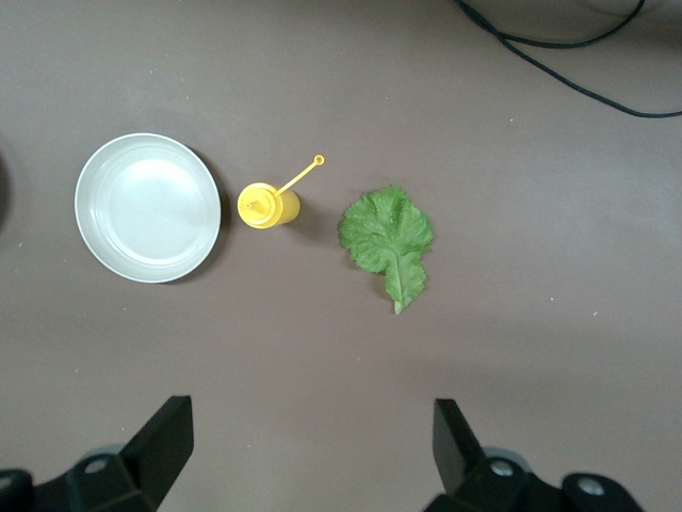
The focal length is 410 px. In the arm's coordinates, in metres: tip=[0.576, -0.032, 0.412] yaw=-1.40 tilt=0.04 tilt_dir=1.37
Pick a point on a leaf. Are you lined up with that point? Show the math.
Leaf: pixel (387, 234)
Spot straight below the gripper: (343, 270)
Offset right in the picture ≈ 0.059 m
Offset up in the picture ≈ 0.051 m
Picture right, in the arm's axes = (cos(yaw), sin(yaw)) = (cos(-1.40), sin(-1.40)) = (0.170, -0.985)
Picture up, in the arm's axes = (-sin(yaw), cos(yaw)) = (0.985, 0.170)
Move = offset right * picture right + offset up * picture up = 0.059 * (0.170, -0.985) + 0.051 * (0.985, 0.170) = (0.060, -0.049) m
New position = tip + move = (0.576, -0.032) + (0.060, -0.049) = (0.636, -0.081) m
Distance to move = sqrt(0.060^2 + (-0.049)^2) = 0.077 m
Lined up (within 0.02 m)? 0.077 >= 0.02, so no
